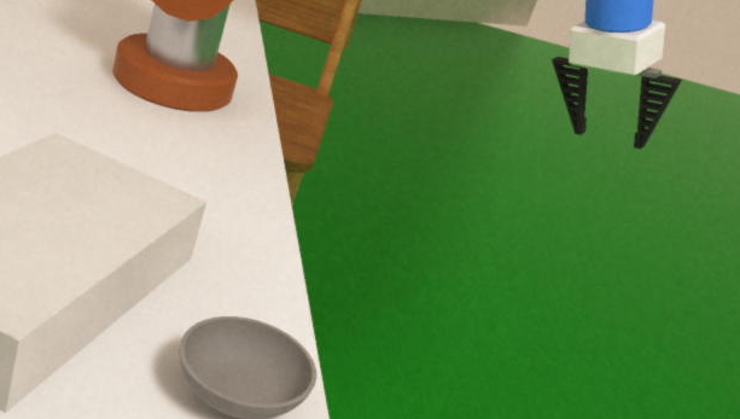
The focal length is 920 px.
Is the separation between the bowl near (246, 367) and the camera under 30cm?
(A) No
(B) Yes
A

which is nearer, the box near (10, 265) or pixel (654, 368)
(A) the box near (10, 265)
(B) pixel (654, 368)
A

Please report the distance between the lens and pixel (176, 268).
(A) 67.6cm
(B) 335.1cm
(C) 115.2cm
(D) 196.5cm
A

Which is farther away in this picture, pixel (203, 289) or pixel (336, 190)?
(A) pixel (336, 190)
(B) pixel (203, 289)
A

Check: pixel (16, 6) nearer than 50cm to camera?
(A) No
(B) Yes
A

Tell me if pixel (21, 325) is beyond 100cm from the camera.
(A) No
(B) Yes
A

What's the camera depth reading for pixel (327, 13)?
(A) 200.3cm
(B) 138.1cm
A

